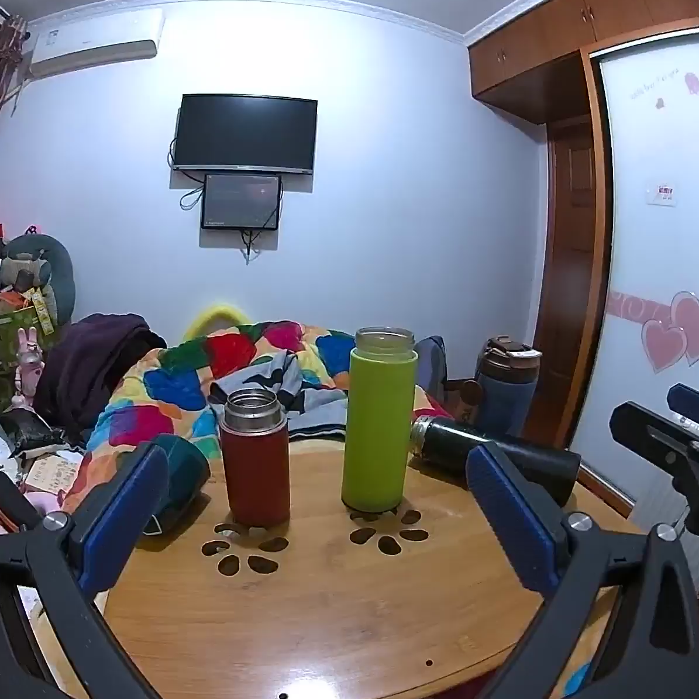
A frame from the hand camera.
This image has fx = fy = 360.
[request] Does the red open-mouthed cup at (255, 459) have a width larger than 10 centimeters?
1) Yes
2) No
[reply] 2
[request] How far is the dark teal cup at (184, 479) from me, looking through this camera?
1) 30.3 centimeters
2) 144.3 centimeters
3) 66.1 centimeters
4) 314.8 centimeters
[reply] 1
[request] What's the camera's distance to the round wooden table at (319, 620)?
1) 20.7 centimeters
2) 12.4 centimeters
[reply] 1
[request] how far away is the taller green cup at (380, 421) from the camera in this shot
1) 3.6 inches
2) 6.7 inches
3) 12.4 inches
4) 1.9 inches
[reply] 3
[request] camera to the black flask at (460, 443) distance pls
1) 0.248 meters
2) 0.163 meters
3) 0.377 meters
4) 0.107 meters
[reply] 3
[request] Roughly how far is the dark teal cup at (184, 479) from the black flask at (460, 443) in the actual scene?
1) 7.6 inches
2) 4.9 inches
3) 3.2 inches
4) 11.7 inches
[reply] 4
